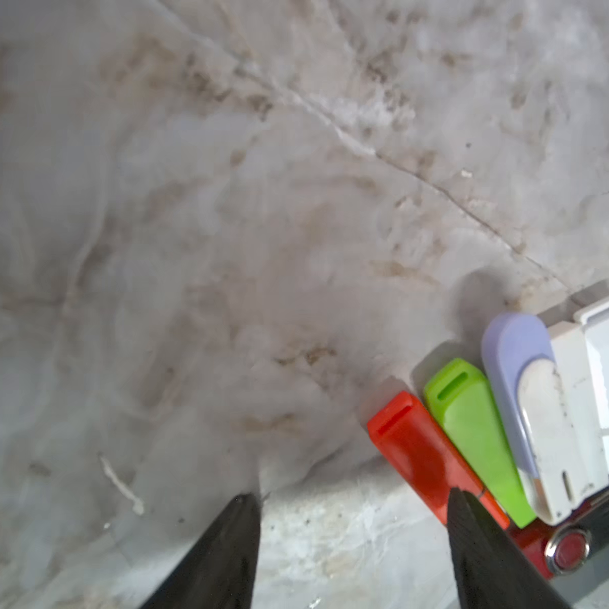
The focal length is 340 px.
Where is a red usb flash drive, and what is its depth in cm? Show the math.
Location: (405, 432)
Endpoints: (414, 490), (460, 454)
Span in pixels = √((460 - 414)² + (490 - 454)²) = 58 px
Real span ≈ 1.5 cm
Distance from the camera = focal length × real span / span in pixels = 340 × 1.5 / 58 = 8.8 cm
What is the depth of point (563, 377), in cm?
9.3
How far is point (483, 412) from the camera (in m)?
0.09
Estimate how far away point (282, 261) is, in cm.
7.9
